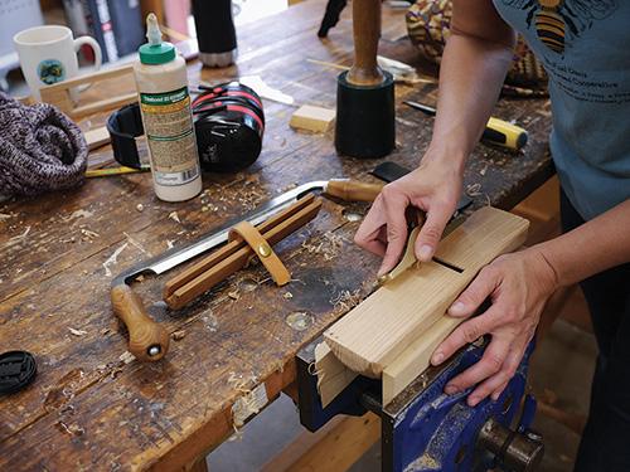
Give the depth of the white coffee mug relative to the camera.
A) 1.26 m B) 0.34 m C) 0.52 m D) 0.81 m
A

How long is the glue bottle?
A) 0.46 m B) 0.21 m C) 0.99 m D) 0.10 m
B

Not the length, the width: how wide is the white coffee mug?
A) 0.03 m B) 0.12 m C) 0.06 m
B

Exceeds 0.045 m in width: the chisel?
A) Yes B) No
B

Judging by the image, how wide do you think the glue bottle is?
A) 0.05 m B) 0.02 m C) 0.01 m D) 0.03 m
A

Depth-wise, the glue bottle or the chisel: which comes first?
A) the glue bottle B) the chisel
A

